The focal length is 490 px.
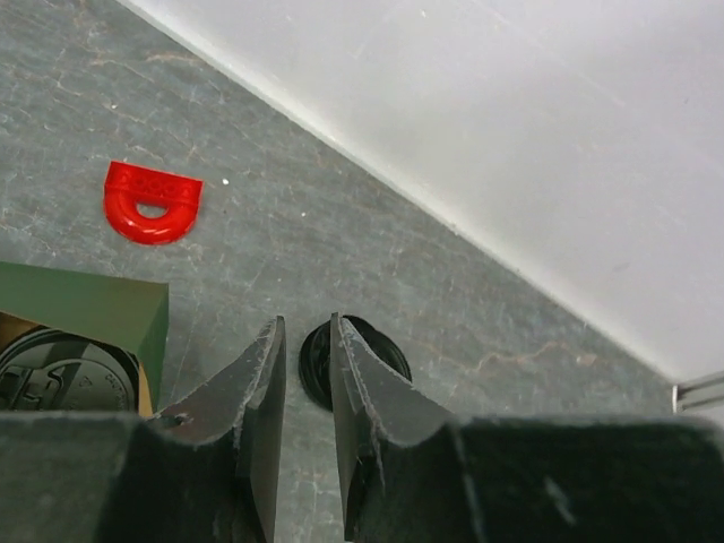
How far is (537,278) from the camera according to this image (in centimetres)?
68.8

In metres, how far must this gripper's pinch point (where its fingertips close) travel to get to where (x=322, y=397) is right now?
0.310

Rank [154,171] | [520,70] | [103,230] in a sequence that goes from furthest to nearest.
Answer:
[520,70] → [154,171] → [103,230]

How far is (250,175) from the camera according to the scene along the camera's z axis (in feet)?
1.893

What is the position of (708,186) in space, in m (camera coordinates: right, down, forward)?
(0.355, -0.088, 0.538)

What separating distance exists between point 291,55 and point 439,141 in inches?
8.64

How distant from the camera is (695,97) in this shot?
1.605 ft

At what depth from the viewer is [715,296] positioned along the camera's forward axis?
618 mm

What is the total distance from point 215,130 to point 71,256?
0.780ft

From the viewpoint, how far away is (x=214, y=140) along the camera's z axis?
58.0 centimetres

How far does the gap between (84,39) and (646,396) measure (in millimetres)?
850

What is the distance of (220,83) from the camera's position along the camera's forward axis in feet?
2.075

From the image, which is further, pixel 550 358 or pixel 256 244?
pixel 550 358

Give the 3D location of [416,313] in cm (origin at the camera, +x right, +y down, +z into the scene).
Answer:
(6.2, 4.9, 57.8)

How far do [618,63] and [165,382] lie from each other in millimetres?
521

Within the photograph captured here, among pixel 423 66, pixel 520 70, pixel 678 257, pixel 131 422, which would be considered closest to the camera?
pixel 131 422

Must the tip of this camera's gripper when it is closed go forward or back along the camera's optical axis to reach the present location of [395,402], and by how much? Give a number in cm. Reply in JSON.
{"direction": "back", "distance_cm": 6.3}

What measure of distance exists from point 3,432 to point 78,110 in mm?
605

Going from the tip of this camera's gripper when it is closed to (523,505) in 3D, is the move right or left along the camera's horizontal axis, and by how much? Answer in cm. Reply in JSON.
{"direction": "right", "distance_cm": 2.7}

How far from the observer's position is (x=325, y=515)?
0.428 meters

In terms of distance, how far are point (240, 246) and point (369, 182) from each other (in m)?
0.211

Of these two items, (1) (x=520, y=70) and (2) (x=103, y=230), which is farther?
(1) (x=520, y=70)

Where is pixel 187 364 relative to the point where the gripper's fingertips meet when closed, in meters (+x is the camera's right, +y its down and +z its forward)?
(-0.146, 0.070, 0.292)

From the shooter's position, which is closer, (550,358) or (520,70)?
(520,70)

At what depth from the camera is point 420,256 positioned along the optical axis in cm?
62.5

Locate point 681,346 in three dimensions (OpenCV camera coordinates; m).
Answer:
(0.419, 0.099, 0.685)

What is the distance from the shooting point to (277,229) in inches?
21.87
